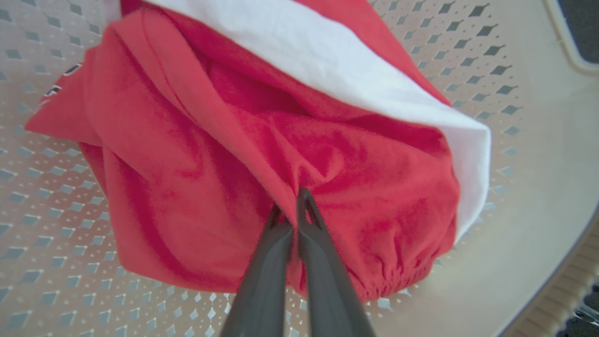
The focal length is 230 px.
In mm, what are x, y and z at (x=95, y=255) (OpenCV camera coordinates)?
(-143, 54, 153)

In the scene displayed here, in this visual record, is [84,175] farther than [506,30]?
Yes

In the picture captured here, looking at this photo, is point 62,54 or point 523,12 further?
point 62,54

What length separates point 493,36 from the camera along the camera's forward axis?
121 mm

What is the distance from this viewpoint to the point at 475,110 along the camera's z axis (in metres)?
0.145

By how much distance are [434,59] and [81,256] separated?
272 millimetres

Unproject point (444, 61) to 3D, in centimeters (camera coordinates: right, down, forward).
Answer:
(9.6, -7.8, 14.7)

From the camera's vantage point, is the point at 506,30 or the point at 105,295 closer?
the point at 506,30

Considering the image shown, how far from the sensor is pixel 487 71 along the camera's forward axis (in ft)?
0.430

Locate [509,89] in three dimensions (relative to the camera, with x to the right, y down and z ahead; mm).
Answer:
(122, -52, 126)

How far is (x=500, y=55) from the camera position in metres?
0.123

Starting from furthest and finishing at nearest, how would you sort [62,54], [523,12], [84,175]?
[84,175] > [62,54] > [523,12]

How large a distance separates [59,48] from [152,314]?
184mm

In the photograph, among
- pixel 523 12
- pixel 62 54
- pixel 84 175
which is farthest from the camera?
pixel 84 175

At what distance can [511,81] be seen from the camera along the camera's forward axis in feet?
0.404

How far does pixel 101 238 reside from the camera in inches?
6.42

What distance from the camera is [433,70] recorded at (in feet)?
0.509

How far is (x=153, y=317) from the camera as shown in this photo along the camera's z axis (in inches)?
6.11

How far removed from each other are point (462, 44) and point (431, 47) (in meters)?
0.019

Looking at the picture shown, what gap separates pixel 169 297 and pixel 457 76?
0.854 ft

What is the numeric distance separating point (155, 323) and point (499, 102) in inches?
10.45

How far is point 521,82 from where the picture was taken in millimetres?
120

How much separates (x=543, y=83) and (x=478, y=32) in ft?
0.148
